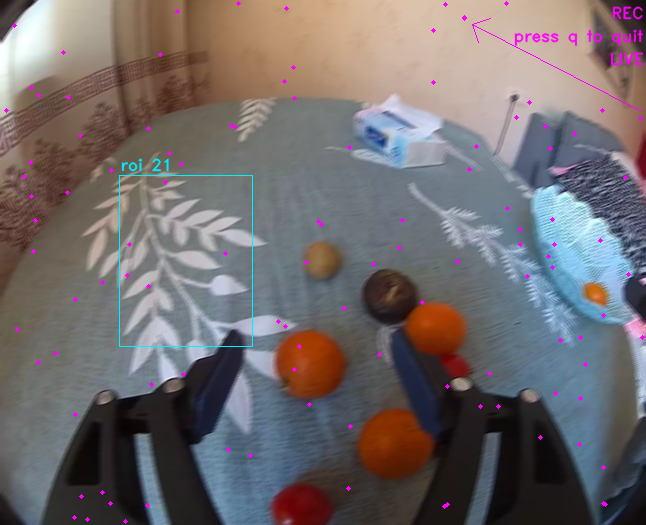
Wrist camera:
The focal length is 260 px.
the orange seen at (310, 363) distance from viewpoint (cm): 11.8
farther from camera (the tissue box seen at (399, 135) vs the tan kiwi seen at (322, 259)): tissue box
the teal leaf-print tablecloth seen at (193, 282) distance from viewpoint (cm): 18.0
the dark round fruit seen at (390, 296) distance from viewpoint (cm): 16.2
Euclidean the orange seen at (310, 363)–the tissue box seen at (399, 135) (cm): 30.5
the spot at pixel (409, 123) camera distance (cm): 32.5
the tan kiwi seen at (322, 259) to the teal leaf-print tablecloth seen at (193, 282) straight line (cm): 10.0
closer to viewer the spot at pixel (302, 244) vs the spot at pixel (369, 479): spot at pixel (369, 479)
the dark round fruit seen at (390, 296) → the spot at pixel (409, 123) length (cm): 29.0
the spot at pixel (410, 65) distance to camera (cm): 83.8
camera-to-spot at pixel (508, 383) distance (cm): 14.1
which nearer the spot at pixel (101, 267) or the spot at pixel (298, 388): spot at pixel (298, 388)
